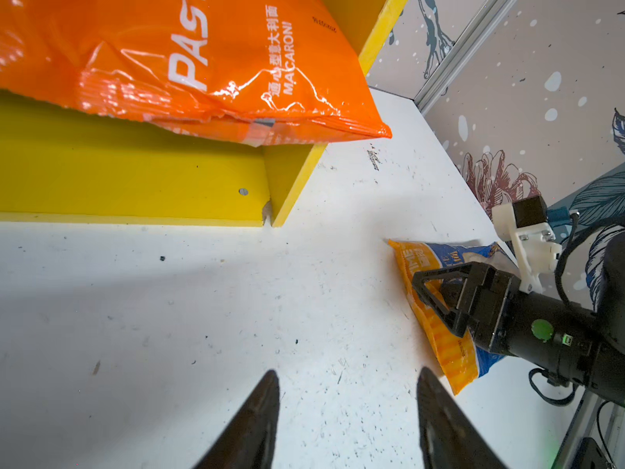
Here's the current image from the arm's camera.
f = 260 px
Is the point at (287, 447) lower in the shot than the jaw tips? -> Yes.
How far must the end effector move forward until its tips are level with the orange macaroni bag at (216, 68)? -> 8.5 cm.
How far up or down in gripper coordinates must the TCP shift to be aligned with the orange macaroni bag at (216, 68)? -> Up: 9.5 cm.
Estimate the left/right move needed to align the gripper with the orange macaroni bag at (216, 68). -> Left: 6.1 cm.
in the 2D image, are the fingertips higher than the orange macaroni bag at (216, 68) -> No.
